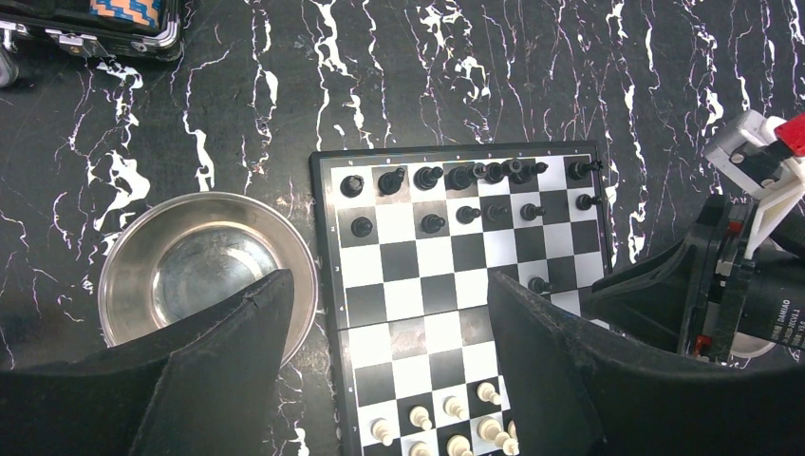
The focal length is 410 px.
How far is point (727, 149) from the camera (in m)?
0.225
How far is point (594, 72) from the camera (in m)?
0.429
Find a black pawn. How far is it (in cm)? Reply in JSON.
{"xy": [389, 182], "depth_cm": 33.3}
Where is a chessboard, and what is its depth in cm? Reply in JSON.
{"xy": [437, 216], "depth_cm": 34.5}
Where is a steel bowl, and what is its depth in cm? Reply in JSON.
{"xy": [211, 239], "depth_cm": 30.6}
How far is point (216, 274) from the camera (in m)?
0.308
